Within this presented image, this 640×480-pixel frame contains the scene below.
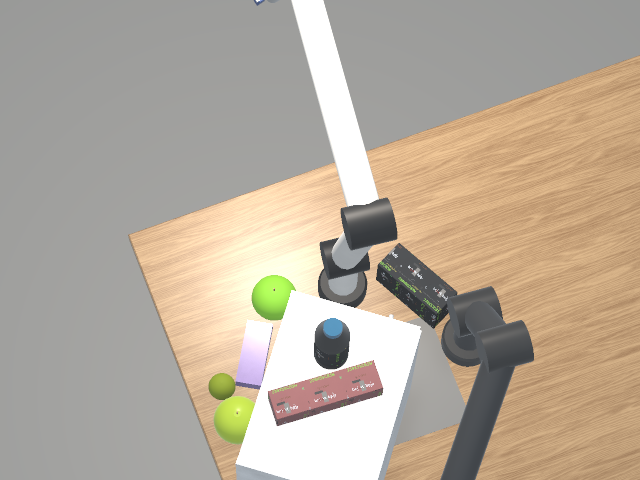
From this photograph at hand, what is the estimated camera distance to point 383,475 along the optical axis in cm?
345.6

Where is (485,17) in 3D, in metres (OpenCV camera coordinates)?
(0.384, -0.516, 4.752)

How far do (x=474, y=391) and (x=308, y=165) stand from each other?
1.35 metres

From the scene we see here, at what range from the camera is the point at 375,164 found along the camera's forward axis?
3785 mm

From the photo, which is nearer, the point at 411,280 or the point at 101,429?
the point at 411,280

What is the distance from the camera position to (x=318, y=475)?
10.568ft

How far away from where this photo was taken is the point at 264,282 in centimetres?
362.1

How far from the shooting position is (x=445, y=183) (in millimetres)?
3773

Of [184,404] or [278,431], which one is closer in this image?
[278,431]

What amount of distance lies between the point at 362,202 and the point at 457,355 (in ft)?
1.86

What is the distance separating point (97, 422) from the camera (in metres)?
4.37

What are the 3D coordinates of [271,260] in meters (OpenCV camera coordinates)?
(-0.088, 0.037, 3.710)

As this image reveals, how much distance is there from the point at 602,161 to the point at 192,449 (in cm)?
113.6

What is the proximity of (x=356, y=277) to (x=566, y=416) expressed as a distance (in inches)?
17.47

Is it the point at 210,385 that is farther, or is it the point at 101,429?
the point at 101,429

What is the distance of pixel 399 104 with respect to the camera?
466.5cm

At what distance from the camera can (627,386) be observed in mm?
3633
